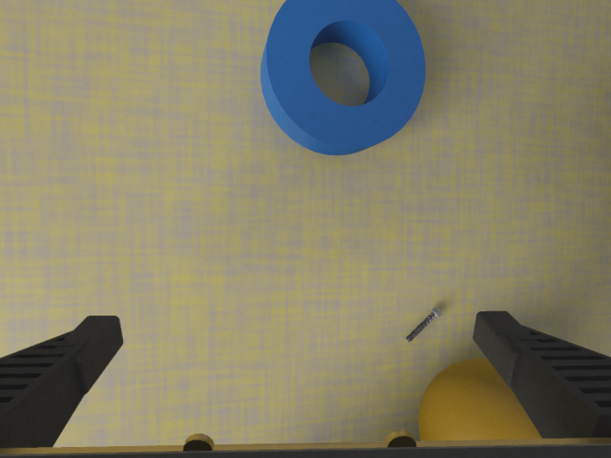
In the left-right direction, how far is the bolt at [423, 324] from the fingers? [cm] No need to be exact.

Just about 6 centimeters to the right.

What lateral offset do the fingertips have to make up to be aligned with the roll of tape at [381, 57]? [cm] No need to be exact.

3 centimeters to the right.

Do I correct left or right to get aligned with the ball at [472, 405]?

Right for the ball at [472, 405].

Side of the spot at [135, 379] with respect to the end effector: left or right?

Left.

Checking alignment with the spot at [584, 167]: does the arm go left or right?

For the spot at [584, 167], it's right.

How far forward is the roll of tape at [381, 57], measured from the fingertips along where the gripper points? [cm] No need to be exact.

The roll of tape at [381, 57] is 7 centimeters ahead.

